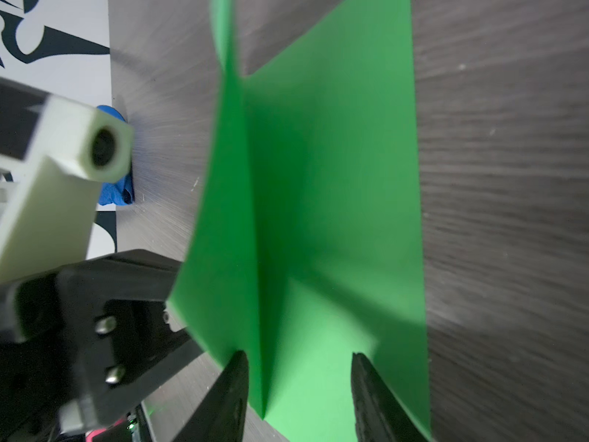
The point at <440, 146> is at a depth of 8 cm.
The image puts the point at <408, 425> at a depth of 6 cm.
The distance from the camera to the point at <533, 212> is 6 cm.
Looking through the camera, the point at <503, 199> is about 7 cm away.
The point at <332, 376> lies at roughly 11 cm from the camera.
